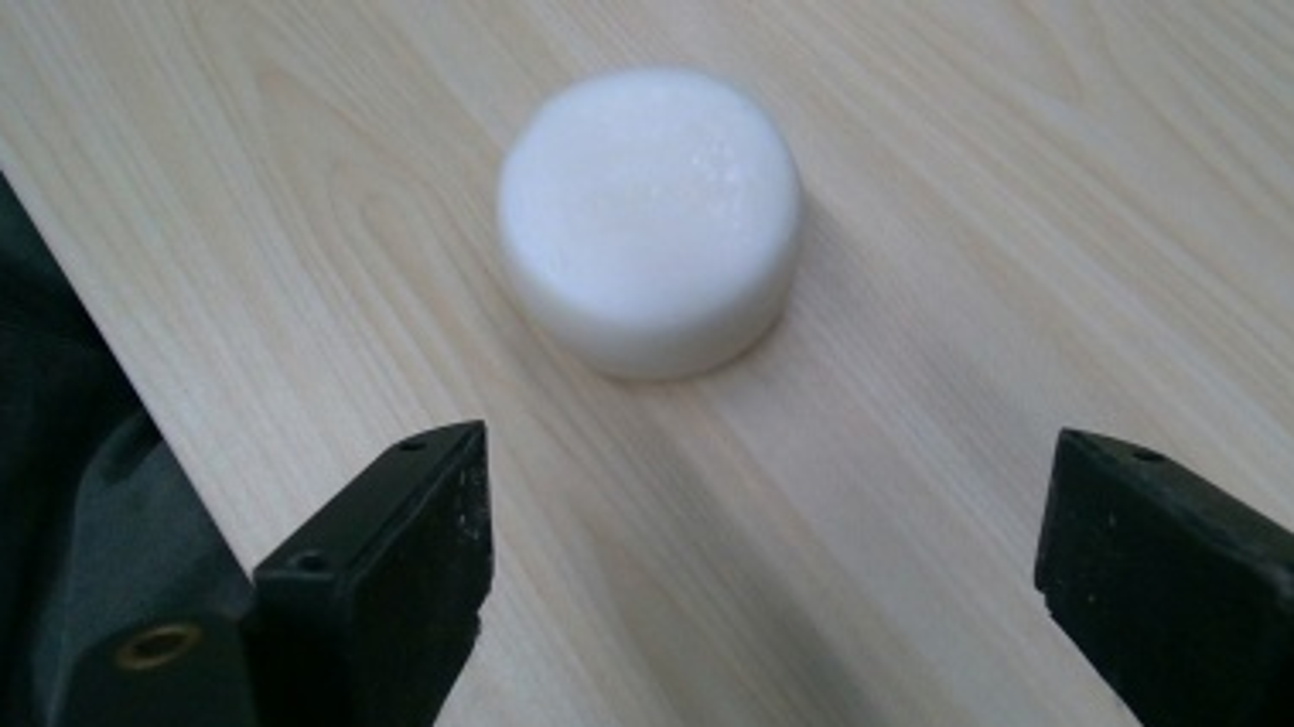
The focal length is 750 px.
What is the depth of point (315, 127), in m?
0.197
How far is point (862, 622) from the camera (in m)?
0.163
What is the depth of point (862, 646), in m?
0.162
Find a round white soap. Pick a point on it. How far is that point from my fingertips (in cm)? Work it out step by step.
Where the fingertips would meet: pixel (750, 452), depth ≈ 11.2 cm
Round white soap: pixel (650, 213), depth ≈ 15.0 cm
Forward = object depth - fingertip depth = 15.0 - 11.2 = 3.8 cm
Right of the fingertips ≈ -1.7 cm
Down from the fingertips ≈ -4.6 cm
Straight-line distance = √(forward² + right² + down²) = √(3.8² + (-1.7)² + (-4.6)²) = 6.2 cm
